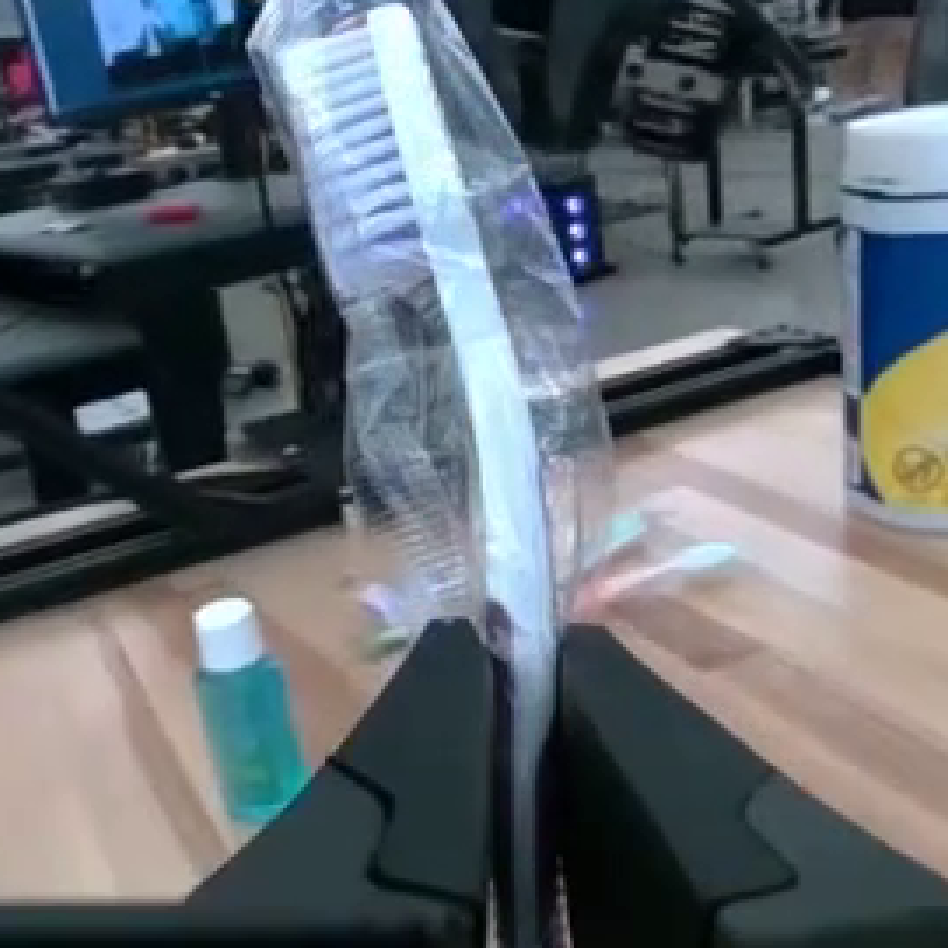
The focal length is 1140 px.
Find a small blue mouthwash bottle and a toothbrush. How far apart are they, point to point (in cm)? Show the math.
Small blue mouthwash bottle: pixel (243, 680), depth ≈ 43.0 cm
Toothbrush: pixel (390, 197), depth ≈ 11.3 cm
Gap in the image plane ≈ 12.1 cm
Depth gap = 43.0 - 11.3 = 31.7 cm
Straight-line distance = √(gap in the image plane² + depth gap²) = √(12.1² + 31.7²) = 33.9 cm
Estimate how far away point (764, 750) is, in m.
0.452
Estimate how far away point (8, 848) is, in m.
0.459
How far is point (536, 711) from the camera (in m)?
0.093
